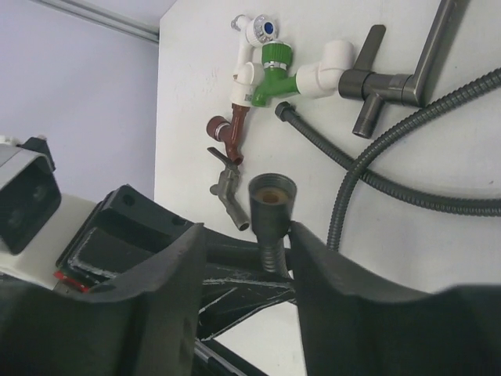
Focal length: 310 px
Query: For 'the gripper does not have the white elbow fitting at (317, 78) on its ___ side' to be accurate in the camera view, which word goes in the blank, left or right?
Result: left
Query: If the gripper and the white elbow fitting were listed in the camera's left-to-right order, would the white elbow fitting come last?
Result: yes
